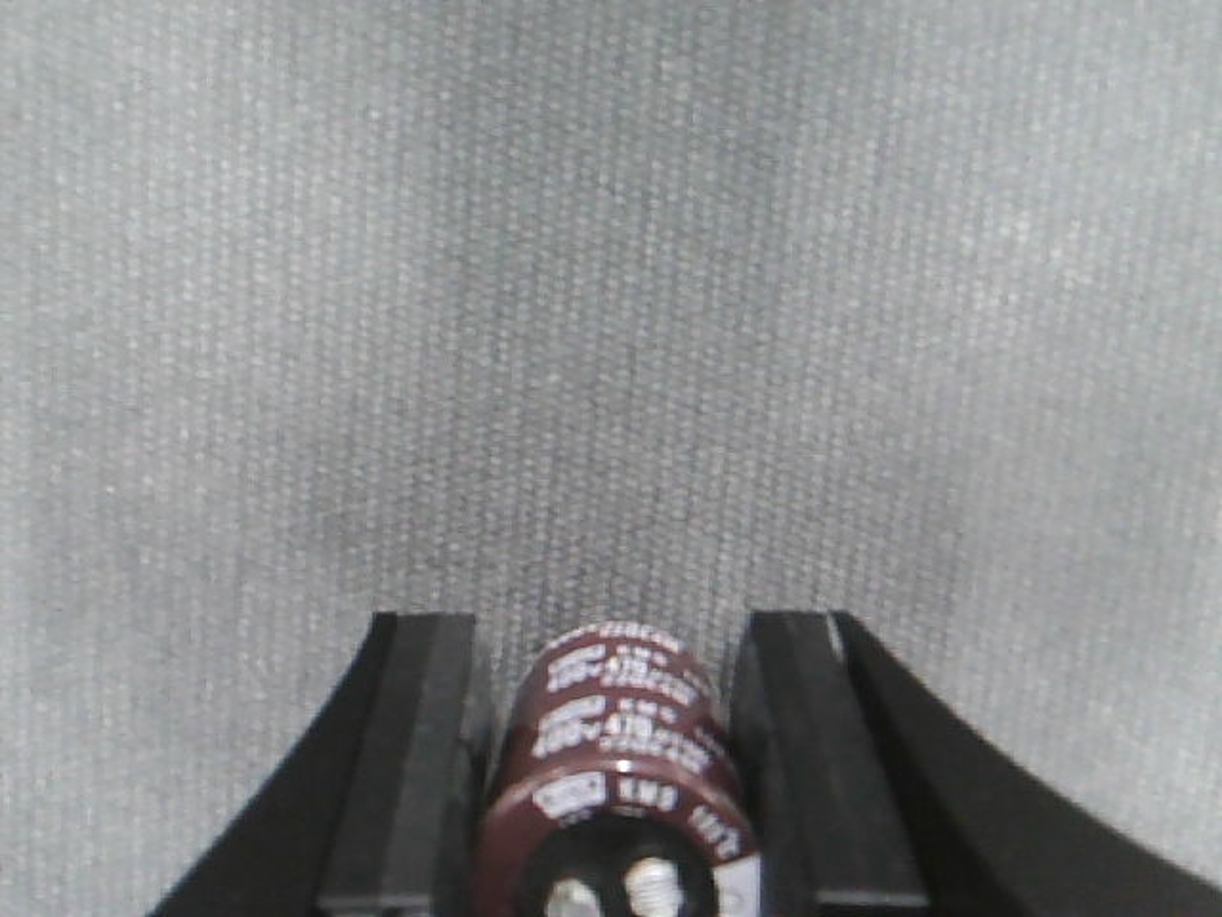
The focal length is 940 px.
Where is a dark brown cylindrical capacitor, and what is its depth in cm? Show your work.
Location: (613, 816)
Opposite edges: (499, 768), (734, 768)
Apparent size = 734 - 499 = 235 px
True size ~ 2.3 cm
Distance = focal length * true size / apparent size = 940 * 2.3 / 235 = 9.2 cm
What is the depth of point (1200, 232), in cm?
13.2
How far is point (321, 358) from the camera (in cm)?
13.5
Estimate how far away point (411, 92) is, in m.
0.129
